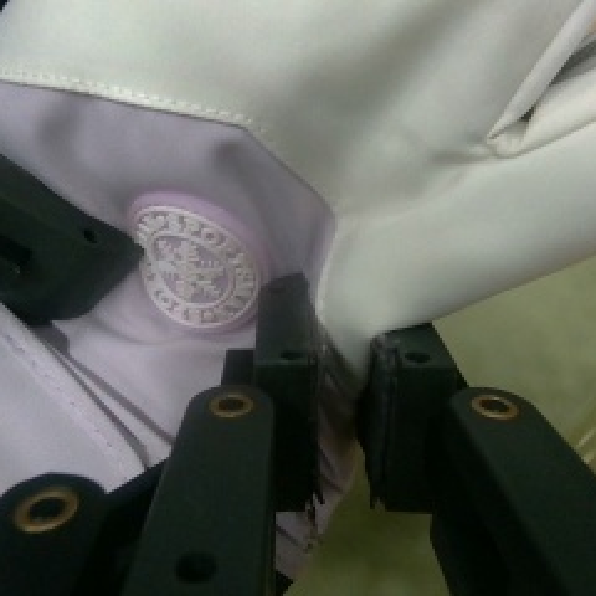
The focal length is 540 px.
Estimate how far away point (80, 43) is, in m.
0.076
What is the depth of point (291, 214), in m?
0.085
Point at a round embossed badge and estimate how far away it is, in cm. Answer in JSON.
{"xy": [199, 266], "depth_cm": 8.8}
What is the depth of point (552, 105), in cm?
6.7
